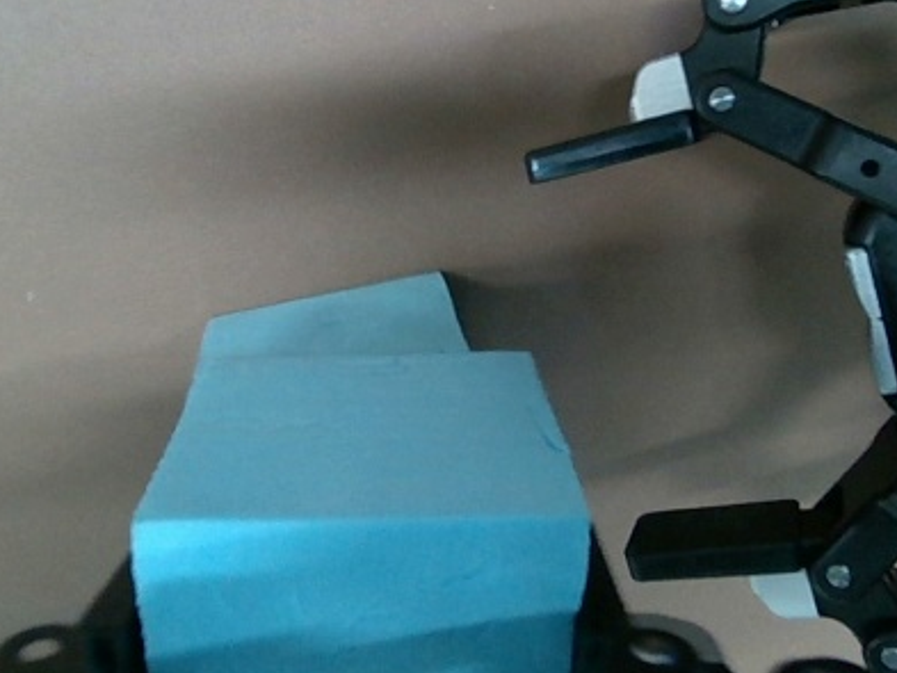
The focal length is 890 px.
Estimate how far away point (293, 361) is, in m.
0.166
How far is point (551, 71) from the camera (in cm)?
22.6
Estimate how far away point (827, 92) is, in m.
0.237
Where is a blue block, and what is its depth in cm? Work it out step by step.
Position in the image: (364, 525)
Edge pixels: (135, 558), (585, 558)
Apparent size = 585 − 135 = 450 px
True size ≈ 5.9 cm
Distance = focal length × true size ÷ apparent size = 890 × 5.9 ÷ 450 = 11.7 cm
